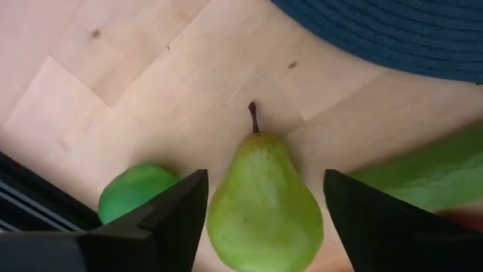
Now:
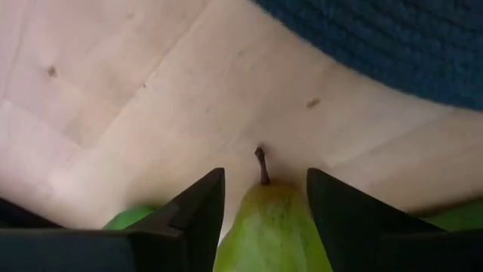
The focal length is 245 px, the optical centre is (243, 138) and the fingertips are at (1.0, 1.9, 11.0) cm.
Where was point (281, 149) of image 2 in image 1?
[269, 104]
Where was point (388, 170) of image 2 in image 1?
[347, 123]
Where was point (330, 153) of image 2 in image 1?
[305, 108]
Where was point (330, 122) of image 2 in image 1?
[304, 81]
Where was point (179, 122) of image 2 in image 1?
[191, 81]
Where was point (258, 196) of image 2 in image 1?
[250, 143]
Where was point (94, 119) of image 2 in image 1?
[122, 76]
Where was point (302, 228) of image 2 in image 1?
[285, 171]
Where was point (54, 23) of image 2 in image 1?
out of view
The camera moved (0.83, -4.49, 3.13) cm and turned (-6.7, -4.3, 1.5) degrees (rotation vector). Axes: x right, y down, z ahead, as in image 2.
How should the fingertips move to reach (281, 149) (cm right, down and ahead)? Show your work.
In image 1: (269, 104)
Lens distortion: small
With the camera's turn undone = (269, 104) rotated by (6.7, 4.3, -1.5) degrees = (287, 73)
Parallax in y = 73 − 149 = -76 px
Pixels from centre = 73 − 138 = -65 px
Depth = (focal length × move down − pixels from centre × move ahead) ÷ parallax = (245 × (-4.49) − (-65) × 3.13) ÷ (-76) = (-1100.05 − (-203.45)) ÷ (-76) = -896.6 ÷ (-76) = 11.8 cm
Right of the camera = (x − centre x) × depth ÷ focal length = (281 − 243) × 11.8 ÷ 245 = 1.8 cm
Down from the camera = (y − centre y) × depth ÷ focal length = (149 − 138) × 11.8 ÷ 245 = 0.5 cm
Offset = (right, down, depth) − fingertips = (1.8, 0.5, 11.8) − (1.0, 1.9, 11.0) = (0.8, -1.4, 0.8) cm
Is that point where the fingertips would close? maybe
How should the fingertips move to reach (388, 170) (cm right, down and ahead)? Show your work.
In image 1: (347, 123)
Lens distortion: small
With the camera's turn undone = (347, 123) rotated by (6.7, 4.3, -1.5) degrees = (370, 90)
Parallax in y = 90 − 170 = -80 px
Pixels from centre = 90 − 138 = -48 px
Depth = (focal length × move down − pixels from centre × move ahead) ÷ parallax = (245 × (-4.49) − (-48) × 3.13) ÷ (-80) = (-1100.05 − (-150.24)) ÷ (-80) = -949.81 ÷ (-80) = 11.9 cm
Right of the camera = (x − centre x) × depth ÷ focal length = (388 − 243) × 11.9 ÷ 245 = 7.0 cm
Down from the camera = (y − centre y) × depth ÷ focal length = (170 − 138) × 11.9 ÷ 245 = 1.6 cm
Offset = (right, down, depth) − fingertips = (7.0, 1.6, 11.9) − (1.0, 1.9, 11.0) = (6.0, -0.3, 0.9) cm
Is that point where the fingertips would close? no
